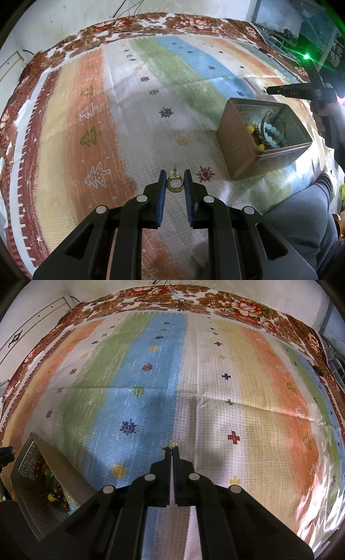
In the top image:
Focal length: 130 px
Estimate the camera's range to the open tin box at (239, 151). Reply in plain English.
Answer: Relative to the camera, the open tin box at (239, 151) sits at a depth of 14.5 cm.
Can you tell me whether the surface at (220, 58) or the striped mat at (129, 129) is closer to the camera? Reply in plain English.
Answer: Of the surface at (220, 58) and the striped mat at (129, 129), nearest the camera position is the striped mat at (129, 129).
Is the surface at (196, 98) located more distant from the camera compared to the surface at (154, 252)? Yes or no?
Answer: yes
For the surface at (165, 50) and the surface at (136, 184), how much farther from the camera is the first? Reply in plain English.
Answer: The distance from the camera to the surface at (165, 50) minus the distance to the surface at (136, 184) comes out to 21.4 cm.
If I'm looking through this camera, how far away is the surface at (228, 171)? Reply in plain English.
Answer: The photo places the surface at (228, 171) at a depth of 17.0 cm.
